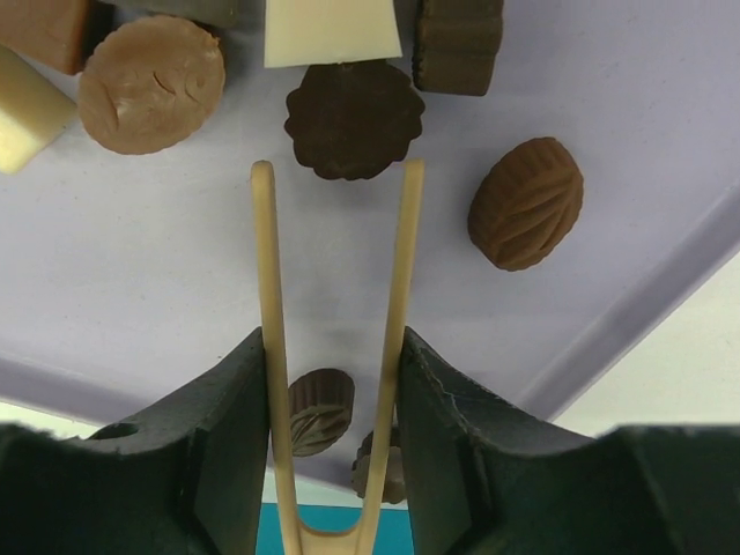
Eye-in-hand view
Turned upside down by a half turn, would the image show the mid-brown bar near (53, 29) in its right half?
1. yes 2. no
1
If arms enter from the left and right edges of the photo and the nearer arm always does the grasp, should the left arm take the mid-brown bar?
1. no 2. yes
2
